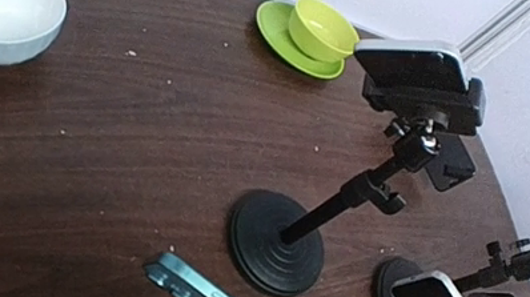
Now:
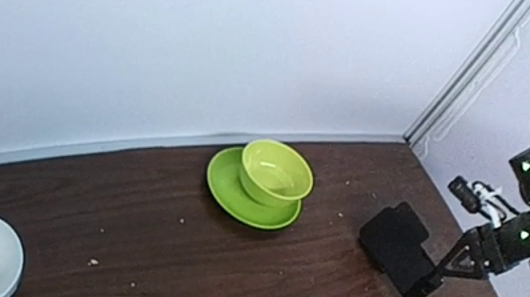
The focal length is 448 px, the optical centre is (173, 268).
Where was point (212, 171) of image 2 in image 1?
[261, 12]
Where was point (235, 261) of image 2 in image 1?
[274, 93]
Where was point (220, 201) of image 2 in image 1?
[267, 37]
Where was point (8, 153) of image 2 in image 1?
out of view
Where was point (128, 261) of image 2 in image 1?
[167, 61]
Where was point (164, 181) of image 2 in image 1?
[212, 10]
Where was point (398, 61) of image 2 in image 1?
out of view
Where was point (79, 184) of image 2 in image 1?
out of view
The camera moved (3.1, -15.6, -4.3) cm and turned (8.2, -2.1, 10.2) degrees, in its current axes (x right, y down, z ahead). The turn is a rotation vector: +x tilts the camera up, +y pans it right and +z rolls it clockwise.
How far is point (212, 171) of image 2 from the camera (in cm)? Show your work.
Same point in image 1: (261, 12)
Lens distortion: too large to triangulate
Depth by eye ≈ 64.6 cm
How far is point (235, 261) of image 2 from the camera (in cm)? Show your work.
Same point in image 1: (274, 93)
Lens distortion: too large to triangulate
Depth by eye ≈ 59.6 cm
